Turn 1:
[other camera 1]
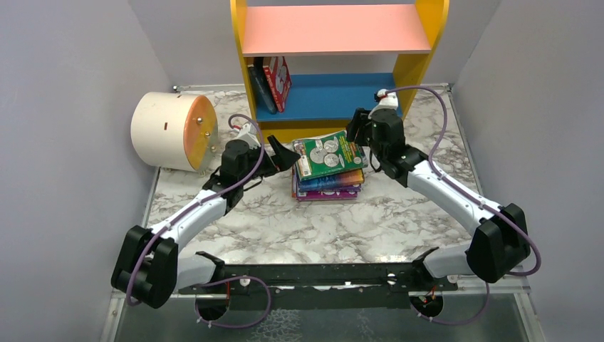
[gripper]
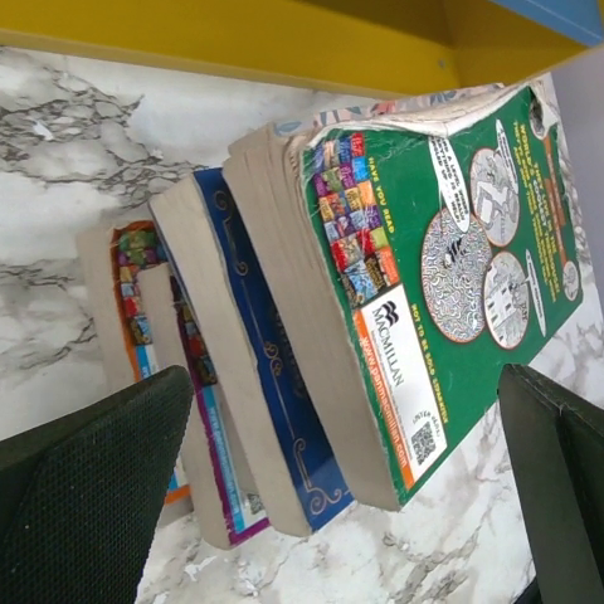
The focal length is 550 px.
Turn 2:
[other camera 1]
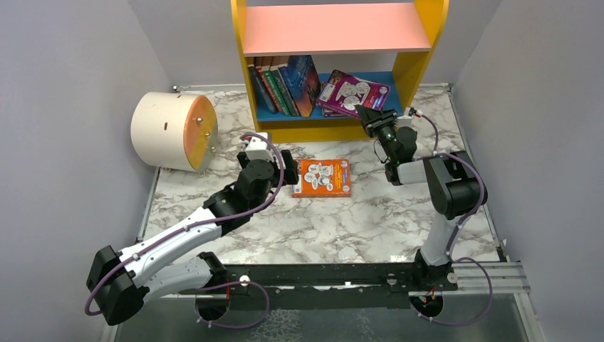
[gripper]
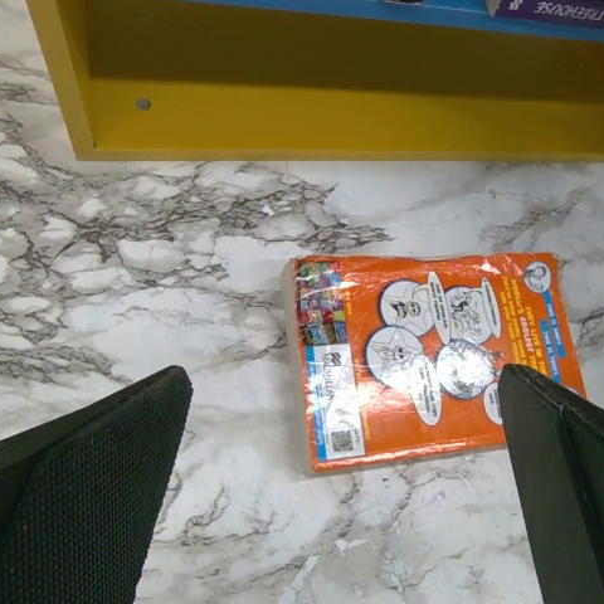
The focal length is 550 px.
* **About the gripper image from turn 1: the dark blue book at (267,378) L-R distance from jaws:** 31 millimeters left
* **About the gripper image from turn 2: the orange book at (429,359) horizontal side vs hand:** right
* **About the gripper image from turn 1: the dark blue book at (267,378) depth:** 204 millimeters
